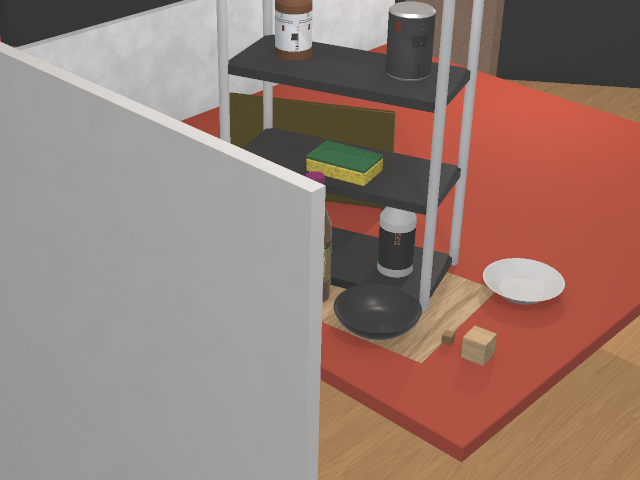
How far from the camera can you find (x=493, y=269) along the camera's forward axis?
74.88 inches

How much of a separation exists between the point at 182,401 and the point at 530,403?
58.8 centimetres

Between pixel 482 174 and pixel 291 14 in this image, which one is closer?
pixel 291 14

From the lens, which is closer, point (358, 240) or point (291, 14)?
point (291, 14)

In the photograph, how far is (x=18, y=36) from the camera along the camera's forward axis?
471.5 cm

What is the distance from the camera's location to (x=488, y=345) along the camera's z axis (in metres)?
1.679

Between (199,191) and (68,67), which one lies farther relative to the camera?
(68,67)

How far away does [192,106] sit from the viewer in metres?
2.489

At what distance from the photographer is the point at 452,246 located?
6.330 feet

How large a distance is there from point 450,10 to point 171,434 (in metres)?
0.718

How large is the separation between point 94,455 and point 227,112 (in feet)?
1.984

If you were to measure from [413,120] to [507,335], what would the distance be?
0.871 m

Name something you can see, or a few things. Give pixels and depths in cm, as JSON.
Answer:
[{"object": "bowl", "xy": [377, 311], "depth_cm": 180.5}, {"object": "plate", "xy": [523, 280], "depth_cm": 190.1}]

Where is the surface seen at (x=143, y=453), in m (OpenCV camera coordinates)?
(-0.241, 0.291, 1.457)

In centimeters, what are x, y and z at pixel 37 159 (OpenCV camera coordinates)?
(-36.1, -10.3, 136.5)

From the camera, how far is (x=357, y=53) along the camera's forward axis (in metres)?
1.817

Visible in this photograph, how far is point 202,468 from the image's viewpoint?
1.361 metres

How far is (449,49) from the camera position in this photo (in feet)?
5.193
